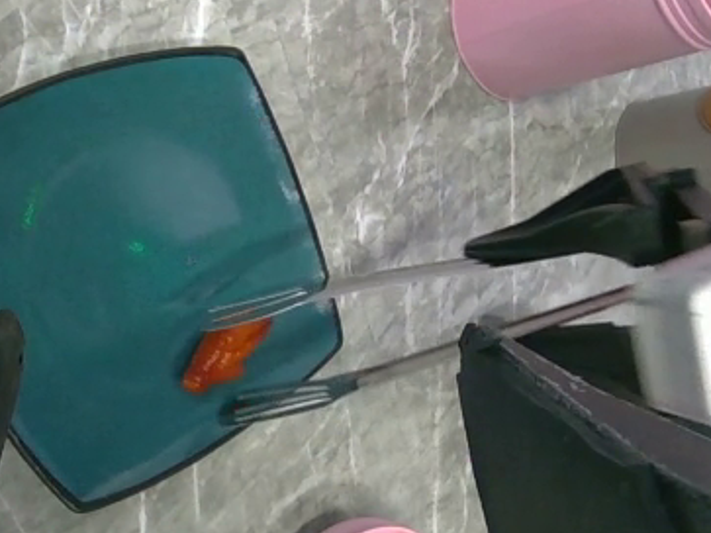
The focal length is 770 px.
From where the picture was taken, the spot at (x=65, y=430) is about 0.32 meters away.
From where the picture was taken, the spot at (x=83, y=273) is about 0.33 meters away.
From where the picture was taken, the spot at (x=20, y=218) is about 0.31 meters away.
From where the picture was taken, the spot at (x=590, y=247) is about 0.30 meters away.
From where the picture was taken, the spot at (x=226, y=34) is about 0.40 meters away.
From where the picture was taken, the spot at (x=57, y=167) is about 0.32 meters away.
